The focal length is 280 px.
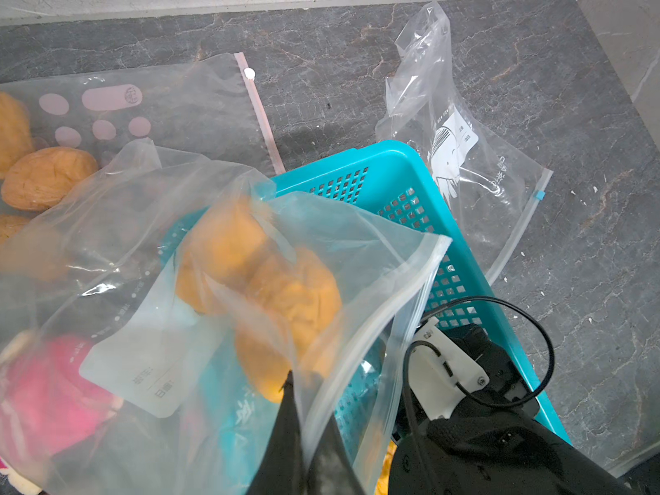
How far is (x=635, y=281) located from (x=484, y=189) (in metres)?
0.273

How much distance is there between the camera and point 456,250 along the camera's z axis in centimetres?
28.6

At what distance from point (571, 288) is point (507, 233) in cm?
12.0

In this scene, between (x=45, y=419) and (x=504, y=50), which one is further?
(x=504, y=50)

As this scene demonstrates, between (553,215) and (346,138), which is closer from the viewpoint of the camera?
(346,138)

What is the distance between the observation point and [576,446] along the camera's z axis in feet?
1.282

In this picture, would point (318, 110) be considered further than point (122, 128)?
Yes

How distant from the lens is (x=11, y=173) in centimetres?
25.4

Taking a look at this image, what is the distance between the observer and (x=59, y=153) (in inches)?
10.46

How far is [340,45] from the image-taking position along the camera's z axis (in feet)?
1.419

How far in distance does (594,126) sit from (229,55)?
634 millimetres

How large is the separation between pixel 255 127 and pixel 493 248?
37.1 cm

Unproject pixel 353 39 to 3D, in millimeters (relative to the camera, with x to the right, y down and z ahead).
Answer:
(37, -315, 441)

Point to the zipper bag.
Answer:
(126, 256)

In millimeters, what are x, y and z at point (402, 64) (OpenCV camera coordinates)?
(81, -193, 313)

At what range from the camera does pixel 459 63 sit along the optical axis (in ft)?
1.588

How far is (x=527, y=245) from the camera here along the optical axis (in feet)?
1.434

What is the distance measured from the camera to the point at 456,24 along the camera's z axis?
19.87 inches
